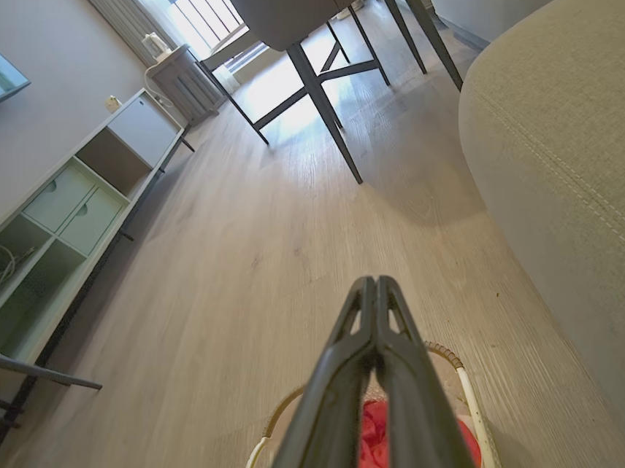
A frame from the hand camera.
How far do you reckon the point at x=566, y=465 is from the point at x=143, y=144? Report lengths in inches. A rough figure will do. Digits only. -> 100
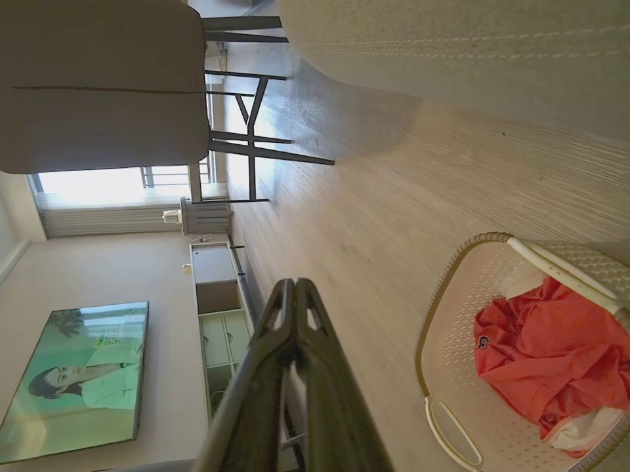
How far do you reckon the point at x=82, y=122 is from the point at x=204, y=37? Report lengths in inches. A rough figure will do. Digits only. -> 15
